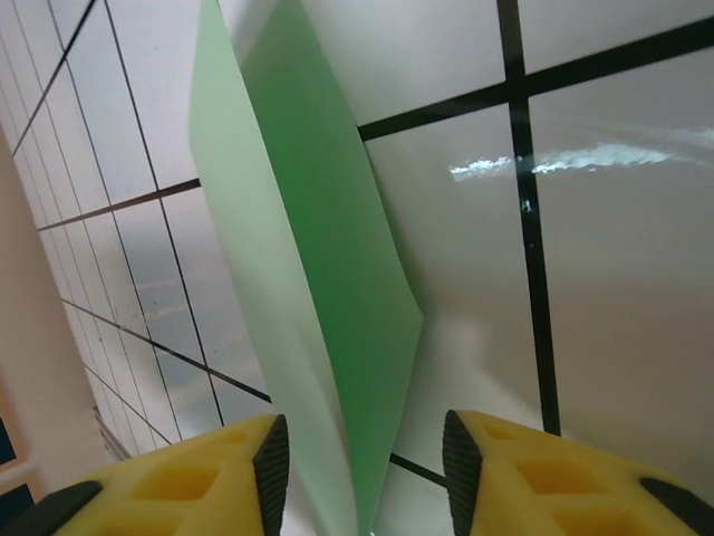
I need to know: is the spot at pixel column 126, row 310 over 0.16m from the camera?
1) Yes
2) No
Answer:
1
what depth is the spot at pixel column 501, row 114 at
1) 0.039m
2) 0.085m
Answer:
2
distance camera the spot at pixel column 77, row 431
1) 1.029m
2) 0.685m
Answer:
2
At what distance from the camera does the spot at pixel column 158, row 66 appear?
1) 0.187m
2) 0.092m
Answer:
1
